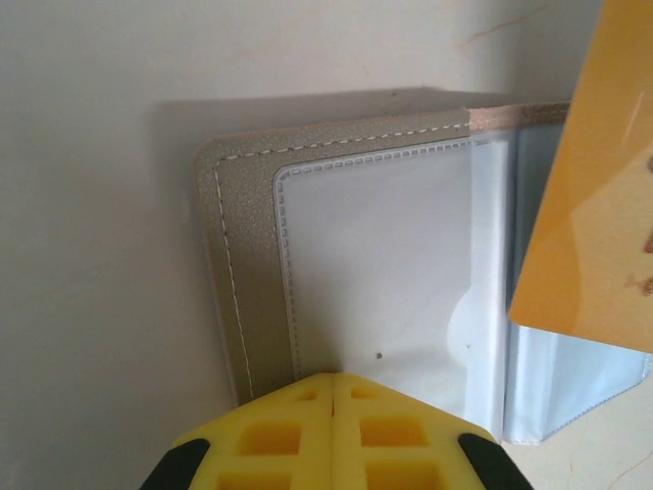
Can you measure the spot at (44, 34) to the orange credit card near (597, 194)?
roughly 10 cm
What depth would a depth sensor at the camera report for the orange credit card near (597, 194)?
roughly 8 cm
The spot at (410, 321) or the spot at (44, 34): which one is farther away from the camera?
the spot at (410, 321)
Less than 3 cm from the camera: is that where the spot at (602, 156) is? (Y/N)
N
What is the true 3D distance from the spot at (20, 420) to the spot at (579, 145)?
roughly 11 cm
I wonder if the spot at (595, 305) is further away from the camera than the spot at (9, 378). (Y/N)
Y
